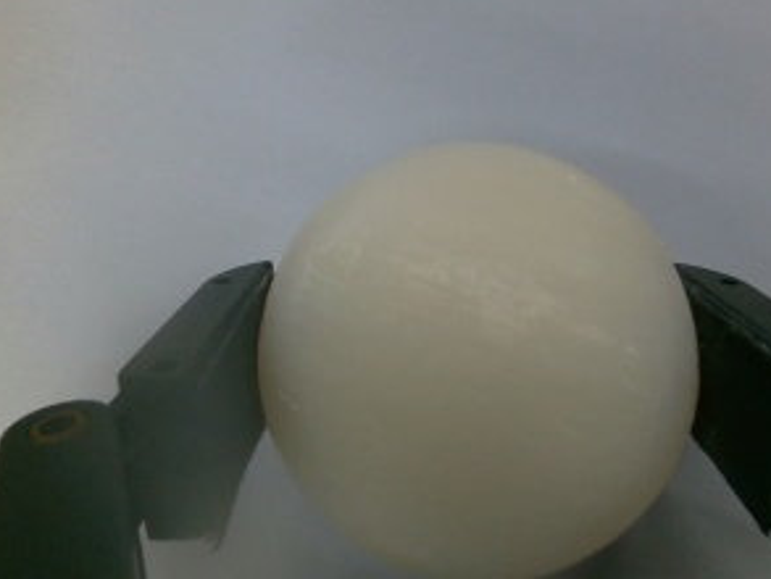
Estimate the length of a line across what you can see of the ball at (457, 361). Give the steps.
Real size ≈ 5.7 cm
Endpoints: (261, 361), (696, 361)
Size in the image = 696 - 261 = 435 px
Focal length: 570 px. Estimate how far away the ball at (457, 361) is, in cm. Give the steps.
Distance from the camera = focal length · real size / size in the image = 570 · 5.7 / 435 = 7.5 cm
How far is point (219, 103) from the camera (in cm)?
13.7
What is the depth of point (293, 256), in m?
0.078
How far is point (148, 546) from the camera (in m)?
0.094
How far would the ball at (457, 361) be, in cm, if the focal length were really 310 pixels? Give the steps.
Distance from the camera = focal length · real size / size in the image = 310 · 5.7 / 435 = 4.1 cm
